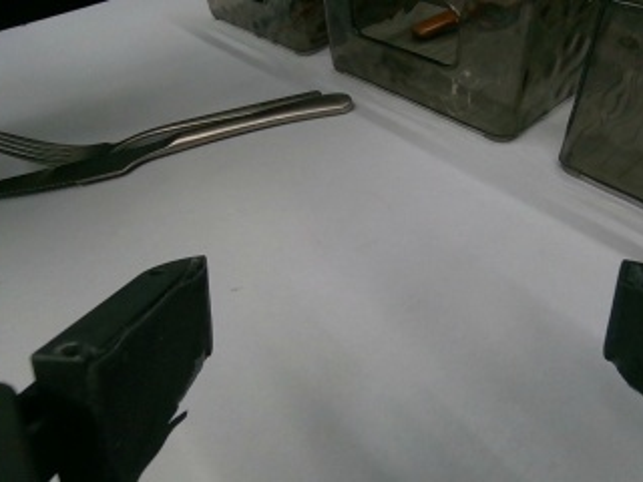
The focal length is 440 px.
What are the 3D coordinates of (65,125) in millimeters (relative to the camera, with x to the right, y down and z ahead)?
(-173, -78, 313)

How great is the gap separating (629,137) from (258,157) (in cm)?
18.0

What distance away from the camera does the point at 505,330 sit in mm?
148

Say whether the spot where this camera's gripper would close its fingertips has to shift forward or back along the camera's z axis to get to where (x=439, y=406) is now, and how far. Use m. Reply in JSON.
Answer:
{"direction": "forward", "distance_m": 0.024}

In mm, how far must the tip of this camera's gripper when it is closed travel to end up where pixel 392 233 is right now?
81

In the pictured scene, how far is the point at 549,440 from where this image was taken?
121 millimetres

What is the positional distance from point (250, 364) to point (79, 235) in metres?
0.125

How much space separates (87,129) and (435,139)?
8.97 inches

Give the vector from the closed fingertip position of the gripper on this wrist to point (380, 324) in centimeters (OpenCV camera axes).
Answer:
(0.2, 2.4, 4.9)

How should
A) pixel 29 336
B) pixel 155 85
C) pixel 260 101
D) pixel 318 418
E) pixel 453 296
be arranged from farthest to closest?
pixel 155 85 → pixel 260 101 → pixel 29 336 → pixel 453 296 → pixel 318 418

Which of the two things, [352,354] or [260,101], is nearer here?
[352,354]

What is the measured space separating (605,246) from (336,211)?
0.379 ft

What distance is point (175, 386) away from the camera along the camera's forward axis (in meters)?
0.075

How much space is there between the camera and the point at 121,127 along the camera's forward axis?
29.8 cm

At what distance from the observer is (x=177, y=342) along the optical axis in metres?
0.075

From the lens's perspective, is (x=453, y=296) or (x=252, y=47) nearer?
(x=453, y=296)

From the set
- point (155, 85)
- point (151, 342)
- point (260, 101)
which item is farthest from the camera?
point (155, 85)

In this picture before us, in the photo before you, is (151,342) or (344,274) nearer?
(151,342)

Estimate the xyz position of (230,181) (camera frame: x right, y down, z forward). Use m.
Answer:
(-0.048, -0.031, 0.237)

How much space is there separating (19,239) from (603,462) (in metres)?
0.265

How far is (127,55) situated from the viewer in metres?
0.387

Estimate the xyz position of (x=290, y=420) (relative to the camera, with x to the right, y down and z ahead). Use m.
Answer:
(-0.010, 0.058, 0.142)

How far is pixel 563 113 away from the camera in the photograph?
229 mm

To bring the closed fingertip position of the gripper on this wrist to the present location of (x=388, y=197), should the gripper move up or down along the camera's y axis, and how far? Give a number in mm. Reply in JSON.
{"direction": "up", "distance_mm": 27}

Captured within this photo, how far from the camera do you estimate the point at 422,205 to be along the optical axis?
0.199 meters

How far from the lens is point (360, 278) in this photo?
0.176 m

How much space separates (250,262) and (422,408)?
9.6 centimetres
